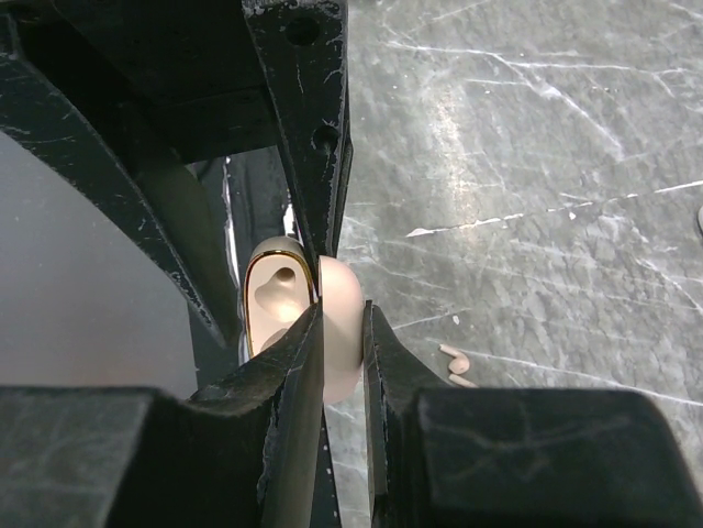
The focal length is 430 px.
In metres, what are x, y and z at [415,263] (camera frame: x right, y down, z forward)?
(0.053, 0.002, 0.406)

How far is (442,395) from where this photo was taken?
0.034 m

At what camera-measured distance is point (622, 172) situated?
1.293ft

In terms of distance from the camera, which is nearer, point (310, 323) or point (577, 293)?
point (310, 323)

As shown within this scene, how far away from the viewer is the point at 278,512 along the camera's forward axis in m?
0.075

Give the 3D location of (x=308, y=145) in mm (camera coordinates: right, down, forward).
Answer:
(-15, -33, 124)

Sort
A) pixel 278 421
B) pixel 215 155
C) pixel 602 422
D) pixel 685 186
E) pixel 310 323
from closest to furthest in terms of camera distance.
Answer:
pixel 602 422
pixel 278 421
pixel 310 323
pixel 215 155
pixel 685 186

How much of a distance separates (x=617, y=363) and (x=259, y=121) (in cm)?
36.9

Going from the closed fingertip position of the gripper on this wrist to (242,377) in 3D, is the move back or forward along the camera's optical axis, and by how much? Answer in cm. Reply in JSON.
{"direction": "back", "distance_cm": 6.5}

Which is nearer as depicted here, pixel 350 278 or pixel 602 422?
pixel 602 422

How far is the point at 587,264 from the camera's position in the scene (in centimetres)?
38.8

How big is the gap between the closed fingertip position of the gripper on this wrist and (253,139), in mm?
80

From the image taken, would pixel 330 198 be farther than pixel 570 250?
No

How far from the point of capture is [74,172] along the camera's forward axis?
117mm

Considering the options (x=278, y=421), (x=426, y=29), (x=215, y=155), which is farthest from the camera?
(x=426, y=29)

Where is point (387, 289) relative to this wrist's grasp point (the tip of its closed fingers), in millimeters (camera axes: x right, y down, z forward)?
(31, 8, 257)

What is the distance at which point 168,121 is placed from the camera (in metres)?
0.143

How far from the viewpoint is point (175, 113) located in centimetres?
14.0

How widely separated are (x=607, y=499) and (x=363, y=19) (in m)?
0.489

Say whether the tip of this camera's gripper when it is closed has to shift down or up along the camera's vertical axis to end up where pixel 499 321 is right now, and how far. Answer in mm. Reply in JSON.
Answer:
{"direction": "down", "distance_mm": 36}

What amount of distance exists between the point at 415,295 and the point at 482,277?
6.3 cm

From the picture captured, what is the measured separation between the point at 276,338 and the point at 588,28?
44.1 centimetres

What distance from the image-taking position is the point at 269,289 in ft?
0.490

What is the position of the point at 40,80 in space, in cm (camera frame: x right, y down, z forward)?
(-7.0, -4.0, 9.4)

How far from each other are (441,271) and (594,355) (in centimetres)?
15.3

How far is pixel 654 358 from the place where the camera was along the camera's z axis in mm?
373

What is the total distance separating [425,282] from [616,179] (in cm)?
19.9
